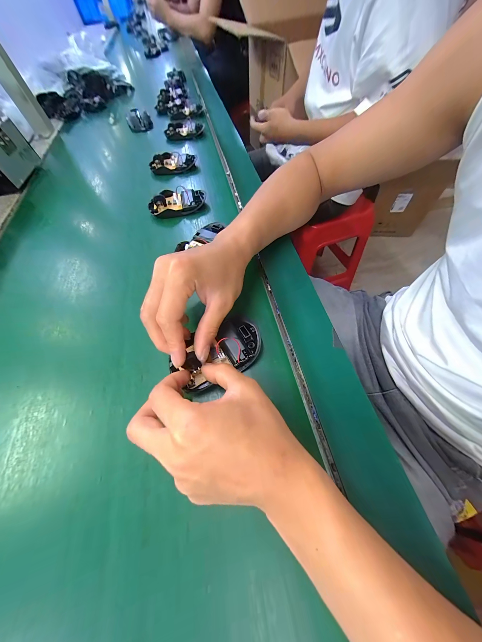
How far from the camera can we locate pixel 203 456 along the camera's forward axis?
13.1 centimetres

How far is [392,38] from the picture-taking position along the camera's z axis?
0.36m

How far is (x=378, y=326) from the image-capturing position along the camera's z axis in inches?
15.50

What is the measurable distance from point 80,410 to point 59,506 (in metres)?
0.07

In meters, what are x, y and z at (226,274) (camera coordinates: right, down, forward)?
(-0.013, -0.042, 0.194)

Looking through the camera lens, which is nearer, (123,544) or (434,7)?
(123,544)

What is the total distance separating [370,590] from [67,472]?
0.23 metres

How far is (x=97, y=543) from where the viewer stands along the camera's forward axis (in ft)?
0.53

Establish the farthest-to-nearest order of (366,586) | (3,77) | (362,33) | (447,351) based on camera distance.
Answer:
(3,77)
(362,33)
(447,351)
(366,586)

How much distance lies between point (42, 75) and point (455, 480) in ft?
4.72

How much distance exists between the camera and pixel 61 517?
170 millimetres

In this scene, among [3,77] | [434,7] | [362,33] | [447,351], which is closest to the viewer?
[447,351]

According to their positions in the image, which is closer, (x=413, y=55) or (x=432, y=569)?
(x=432, y=569)

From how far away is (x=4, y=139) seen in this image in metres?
0.41

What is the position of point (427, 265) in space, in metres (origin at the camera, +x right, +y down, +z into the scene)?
(1.103, -0.330, 1.268)

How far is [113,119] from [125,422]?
37.19 inches

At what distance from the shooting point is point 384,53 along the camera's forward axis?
0.38 meters

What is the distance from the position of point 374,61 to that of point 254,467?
0.67 meters

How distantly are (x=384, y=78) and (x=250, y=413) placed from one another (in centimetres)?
63.4

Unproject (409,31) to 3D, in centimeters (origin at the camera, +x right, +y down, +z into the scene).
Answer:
(28.0, -48.3, 35.6)

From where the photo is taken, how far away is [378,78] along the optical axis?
40.4 centimetres

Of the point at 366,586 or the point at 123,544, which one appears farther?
the point at 123,544

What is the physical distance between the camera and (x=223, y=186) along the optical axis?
0.40m
